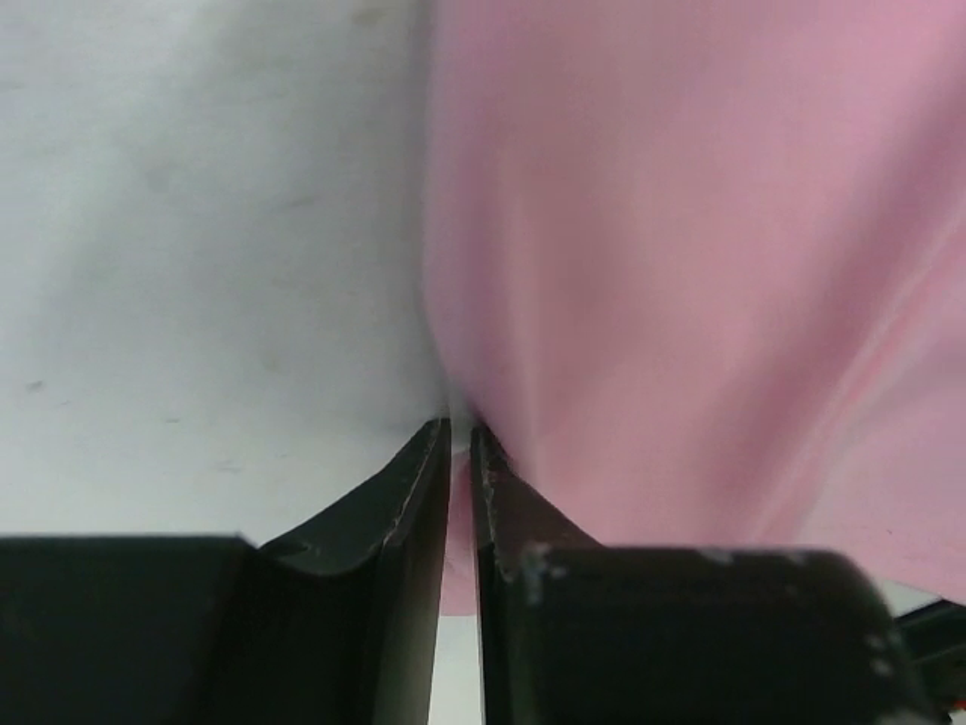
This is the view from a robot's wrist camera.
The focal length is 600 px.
Only counting the approach direction, the pinched pink cloth at <696, 245> is forward of the fingertip plane by 0.018 m.
I need to move sideways to line up with the pinched pink cloth at <696, 245>, and the move is 0.050 m to the right.
